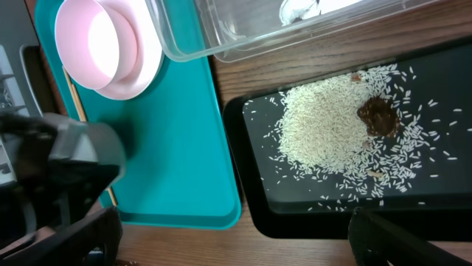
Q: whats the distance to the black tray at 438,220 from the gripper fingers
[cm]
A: 28.0 cm
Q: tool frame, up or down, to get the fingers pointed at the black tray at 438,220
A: down
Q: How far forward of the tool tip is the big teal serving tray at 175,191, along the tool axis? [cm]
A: 25.1 cm
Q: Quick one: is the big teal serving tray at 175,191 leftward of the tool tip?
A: yes
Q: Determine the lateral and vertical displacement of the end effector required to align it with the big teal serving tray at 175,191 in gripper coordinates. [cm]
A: 9.9 cm left / 18.5 cm down
